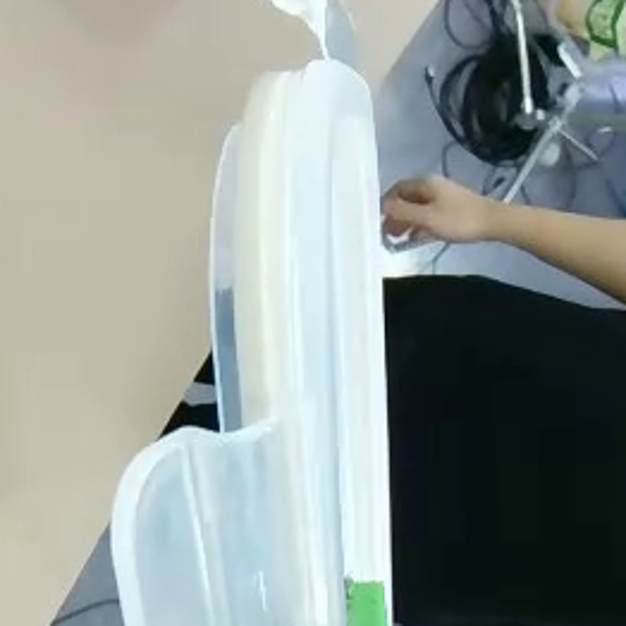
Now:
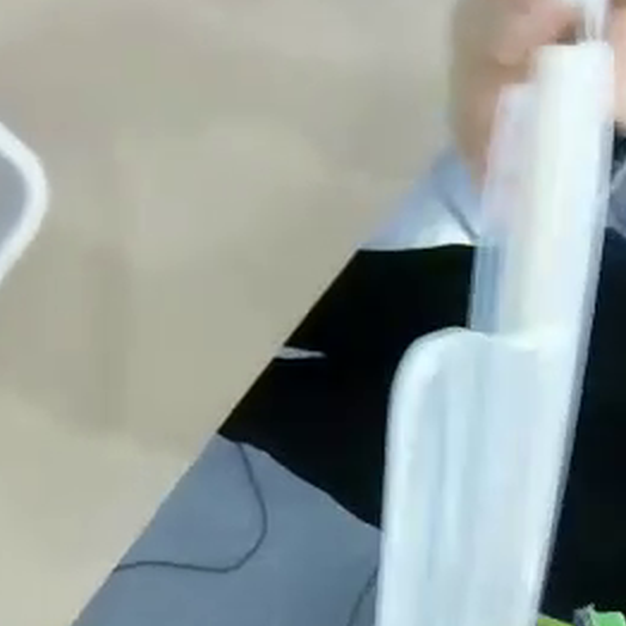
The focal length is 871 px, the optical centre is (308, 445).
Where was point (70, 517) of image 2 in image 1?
[10, 556]
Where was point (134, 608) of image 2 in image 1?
out of view
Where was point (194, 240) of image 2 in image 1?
[100, 274]
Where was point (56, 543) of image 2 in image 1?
[0, 584]
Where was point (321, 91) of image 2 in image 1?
[208, 117]
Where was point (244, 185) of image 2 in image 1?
[143, 216]
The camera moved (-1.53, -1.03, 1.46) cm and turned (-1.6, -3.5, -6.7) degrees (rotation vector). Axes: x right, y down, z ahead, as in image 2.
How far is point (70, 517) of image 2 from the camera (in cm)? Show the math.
Same point in image 1: (10, 556)
Lens distortion: too large to triangulate
Depth by eye ≈ 55.0 cm
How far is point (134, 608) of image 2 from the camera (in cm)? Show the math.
Same point in image 1: out of view, so can't triangulate
Depth by eye ≈ 174.9 cm
